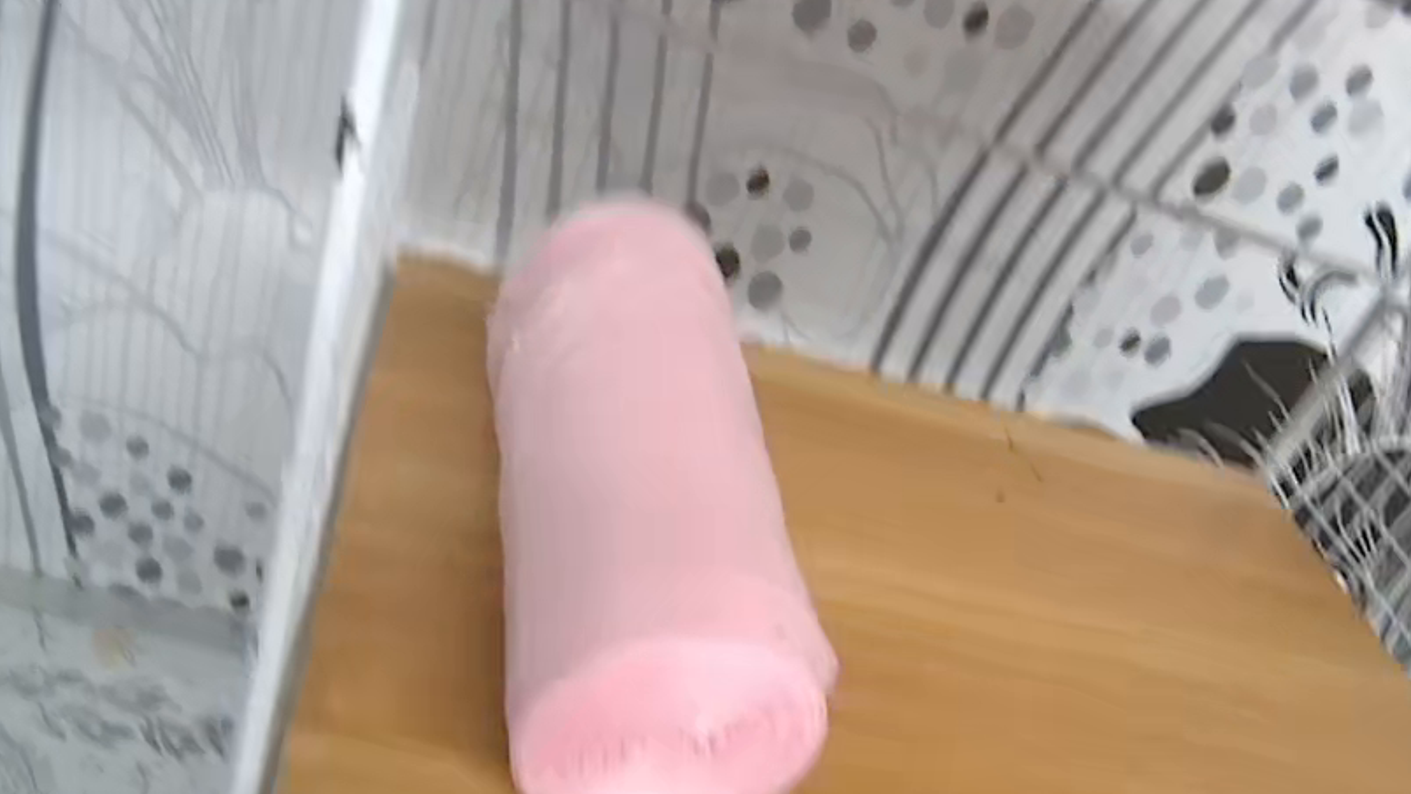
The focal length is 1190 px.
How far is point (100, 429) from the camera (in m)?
0.49
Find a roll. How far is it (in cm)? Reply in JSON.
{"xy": [671, 664], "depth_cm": 19.4}
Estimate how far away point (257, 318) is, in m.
0.47
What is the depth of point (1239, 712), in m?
0.30
